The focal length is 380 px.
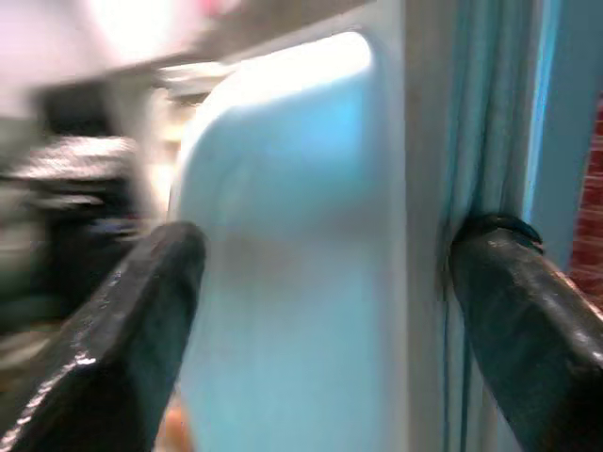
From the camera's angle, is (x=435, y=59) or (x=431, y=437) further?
(x=431, y=437)

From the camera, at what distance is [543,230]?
0.329ft

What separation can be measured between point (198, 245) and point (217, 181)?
32 mm

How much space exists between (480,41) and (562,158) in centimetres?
4.2

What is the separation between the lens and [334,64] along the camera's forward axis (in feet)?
0.334

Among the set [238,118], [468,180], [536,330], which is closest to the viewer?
[536,330]

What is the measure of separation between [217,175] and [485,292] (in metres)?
0.081

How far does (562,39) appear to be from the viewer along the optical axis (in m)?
0.084

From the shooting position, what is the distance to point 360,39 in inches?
3.85

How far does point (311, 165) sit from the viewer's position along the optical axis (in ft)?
0.348

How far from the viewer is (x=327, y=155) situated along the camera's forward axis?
0.105 metres

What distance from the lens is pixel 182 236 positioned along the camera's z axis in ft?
0.280

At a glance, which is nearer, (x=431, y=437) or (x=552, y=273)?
(x=552, y=273)

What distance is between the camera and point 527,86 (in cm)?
7.9

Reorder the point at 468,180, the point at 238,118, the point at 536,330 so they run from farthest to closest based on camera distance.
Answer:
the point at 238,118
the point at 468,180
the point at 536,330

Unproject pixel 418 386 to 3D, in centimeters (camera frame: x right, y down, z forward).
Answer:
(3.5, 4.9, 11.3)

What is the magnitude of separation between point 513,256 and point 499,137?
27 millimetres

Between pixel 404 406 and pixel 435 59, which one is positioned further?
pixel 404 406

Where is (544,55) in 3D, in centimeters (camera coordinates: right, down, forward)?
(5.0, -3.5, 7.8)

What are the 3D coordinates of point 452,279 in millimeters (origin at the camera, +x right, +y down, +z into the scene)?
(38, 14, 95)

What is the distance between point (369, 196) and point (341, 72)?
0.034m

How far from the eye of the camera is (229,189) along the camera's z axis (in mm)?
116

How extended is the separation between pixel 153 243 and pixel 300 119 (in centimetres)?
5.2
